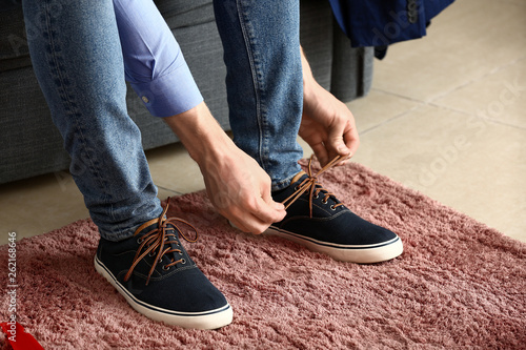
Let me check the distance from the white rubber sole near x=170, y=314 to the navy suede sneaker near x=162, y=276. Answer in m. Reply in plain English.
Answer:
Going straight from the white rubber sole near x=170, y=314 to the navy suede sneaker near x=162, y=276 covers 0.07 meters.
